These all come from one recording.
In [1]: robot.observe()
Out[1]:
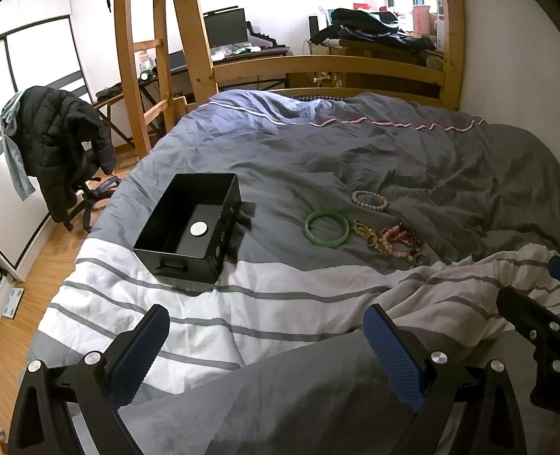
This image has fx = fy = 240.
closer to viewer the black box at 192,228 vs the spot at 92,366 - the spot at 92,366
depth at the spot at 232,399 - 6.2in
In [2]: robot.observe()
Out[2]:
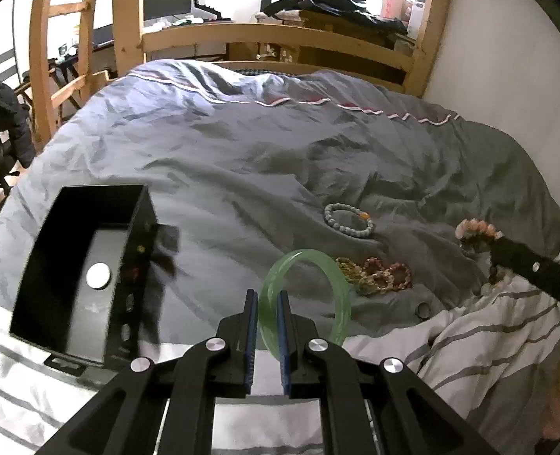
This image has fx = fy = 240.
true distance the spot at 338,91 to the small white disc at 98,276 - 23.9in
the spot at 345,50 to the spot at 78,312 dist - 38.6in
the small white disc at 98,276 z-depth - 8.0in
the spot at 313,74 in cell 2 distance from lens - 22.7in
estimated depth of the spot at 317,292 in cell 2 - 9.5in
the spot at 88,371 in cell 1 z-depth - 1.9in
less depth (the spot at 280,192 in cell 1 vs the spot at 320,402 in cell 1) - the spot at 320,402 in cell 1
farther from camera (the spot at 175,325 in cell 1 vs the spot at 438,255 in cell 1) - the spot at 438,255 in cell 1
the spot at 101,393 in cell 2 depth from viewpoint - 1.7in
